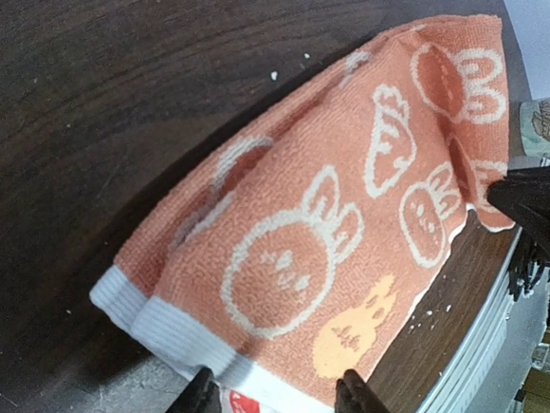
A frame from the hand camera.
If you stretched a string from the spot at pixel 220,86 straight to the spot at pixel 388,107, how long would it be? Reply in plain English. roughly 8.0 cm
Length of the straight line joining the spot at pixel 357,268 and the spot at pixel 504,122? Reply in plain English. Roughly 11.0 cm.
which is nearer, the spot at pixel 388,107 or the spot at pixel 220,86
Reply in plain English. The spot at pixel 220,86 is nearer the lens.
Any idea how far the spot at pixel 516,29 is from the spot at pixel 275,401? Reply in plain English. Approximately 54.0 cm.
